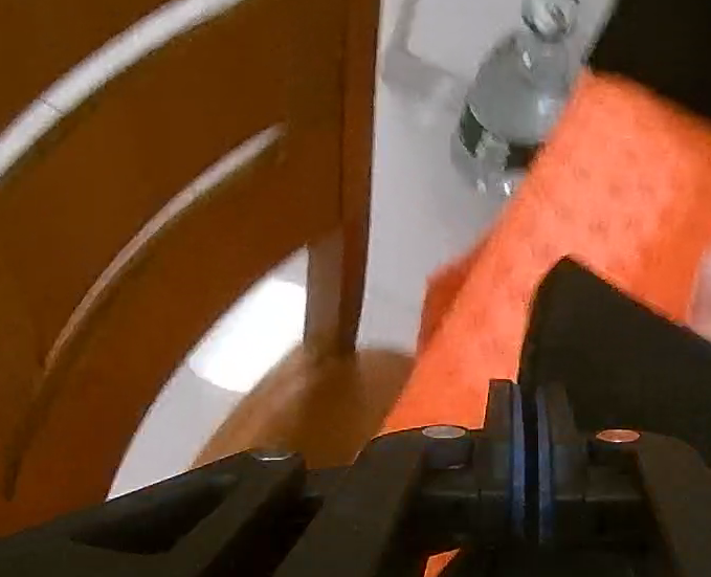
### From the camera, how far is pixel (569, 472), in inches? Number only.
4.0

### At what distance from the camera does pixel (139, 276) appear, in inches? Number only.
17.2

### need distance pixel (584, 18) to pixel (139, 276)
Report lengths in inches. Number only.
39.9

### I'm trying to figure out if pixel (82, 419) or pixel (426, 29) is closer to the camera. Which?
pixel (82, 419)

### So is pixel (584, 18) further from the camera than 30 in, would you say?
yes

